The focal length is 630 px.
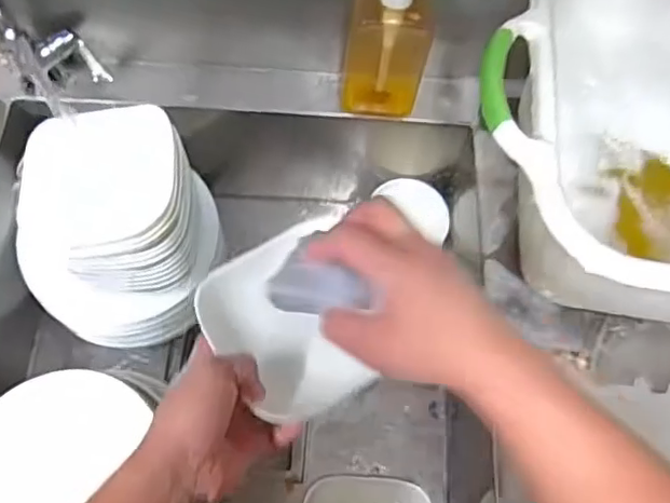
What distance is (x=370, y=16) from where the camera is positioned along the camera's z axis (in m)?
0.636

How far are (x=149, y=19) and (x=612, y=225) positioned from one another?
58.5 centimetres

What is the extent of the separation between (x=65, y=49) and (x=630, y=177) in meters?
0.615

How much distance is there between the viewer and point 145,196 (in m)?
0.699

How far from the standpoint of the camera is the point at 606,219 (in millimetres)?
592

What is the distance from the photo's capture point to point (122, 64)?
0.773 meters

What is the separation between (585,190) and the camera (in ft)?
1.985

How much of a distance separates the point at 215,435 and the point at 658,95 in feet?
1.773

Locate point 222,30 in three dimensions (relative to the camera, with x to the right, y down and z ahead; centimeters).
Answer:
(-14.9, -28.7, 81.9)

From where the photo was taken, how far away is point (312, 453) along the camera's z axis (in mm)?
777

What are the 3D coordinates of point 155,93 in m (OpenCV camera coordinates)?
(-0.230, -0.200, 0.793)

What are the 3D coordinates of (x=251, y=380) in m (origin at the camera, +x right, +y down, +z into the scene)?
(-0.063, 0.096, 0.464)

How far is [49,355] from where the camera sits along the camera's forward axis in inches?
31.72

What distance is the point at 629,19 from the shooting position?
64.0 centimetres

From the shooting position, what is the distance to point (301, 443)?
2.576 ft

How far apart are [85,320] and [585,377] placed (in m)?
0.562
